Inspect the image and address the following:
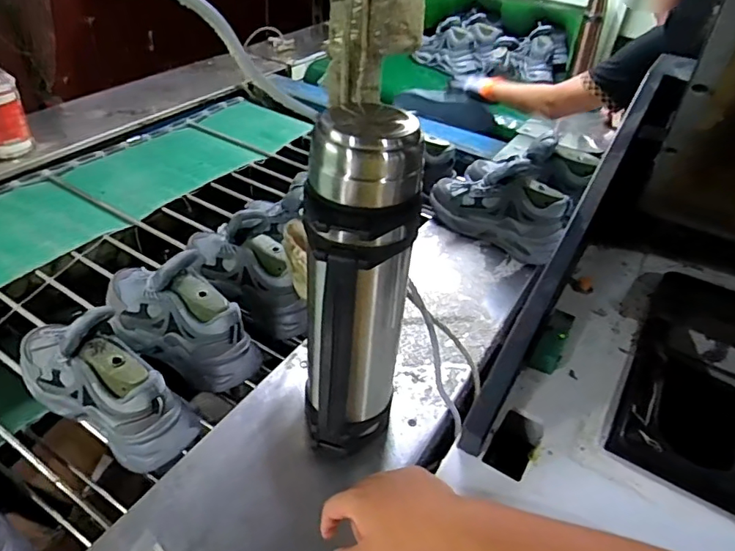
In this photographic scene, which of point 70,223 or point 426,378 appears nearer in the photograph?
point 426,378

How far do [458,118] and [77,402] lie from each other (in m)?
1.270

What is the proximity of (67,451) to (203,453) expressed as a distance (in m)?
0.579

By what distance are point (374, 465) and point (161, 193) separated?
80.6 centimetres

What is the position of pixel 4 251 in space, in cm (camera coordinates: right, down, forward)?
(-67.1, -4.4, 95.9)

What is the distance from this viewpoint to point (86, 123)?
1313 millimetres

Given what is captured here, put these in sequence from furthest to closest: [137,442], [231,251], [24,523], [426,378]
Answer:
1. [24,523]
2. [231,251]
3. [426,378]
4. [137,442]

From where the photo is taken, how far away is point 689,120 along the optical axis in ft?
1.750

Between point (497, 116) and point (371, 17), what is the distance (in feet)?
3.713

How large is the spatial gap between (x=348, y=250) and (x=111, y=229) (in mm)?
764

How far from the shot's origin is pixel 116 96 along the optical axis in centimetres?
153.0

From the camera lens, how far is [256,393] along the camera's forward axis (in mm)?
705

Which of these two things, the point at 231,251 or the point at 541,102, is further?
the point at 541,102

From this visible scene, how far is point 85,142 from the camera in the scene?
4.075ft

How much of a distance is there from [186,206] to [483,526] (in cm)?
97.6

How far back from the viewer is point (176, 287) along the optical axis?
715mm

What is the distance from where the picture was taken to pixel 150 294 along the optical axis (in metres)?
0.744

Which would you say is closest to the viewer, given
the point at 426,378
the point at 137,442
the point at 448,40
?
the point at 137,442

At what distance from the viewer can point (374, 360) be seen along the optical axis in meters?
0.615

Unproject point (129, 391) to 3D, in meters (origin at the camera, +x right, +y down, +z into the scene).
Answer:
(-0.277, 0.135, 0.605)

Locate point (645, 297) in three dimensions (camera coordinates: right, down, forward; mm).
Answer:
(367, 29, 700)

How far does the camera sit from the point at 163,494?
23.29 inches

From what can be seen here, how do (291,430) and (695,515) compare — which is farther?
(291,430)
